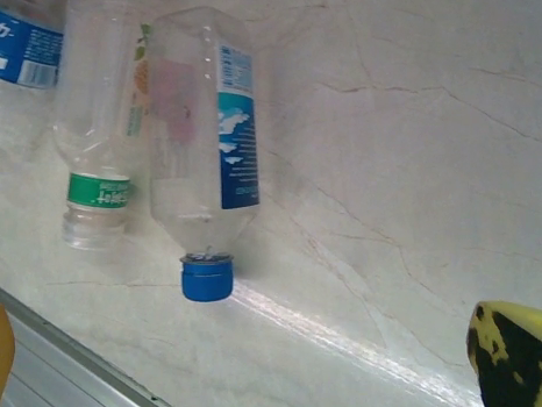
(1) Determine whether the blue-labelled bottle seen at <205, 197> lies to the left or right of the gripper fingers in image coordinates.
Solution: left
(2) Can you tell if the blue cap seen at <207, 272> is to the left of your hand? Return a boolean.
Solution: true
(3) In image coordinates, must the blue cap seen at <207, 272> move up or down to reach the blue-labelled bottle?
Solution: up
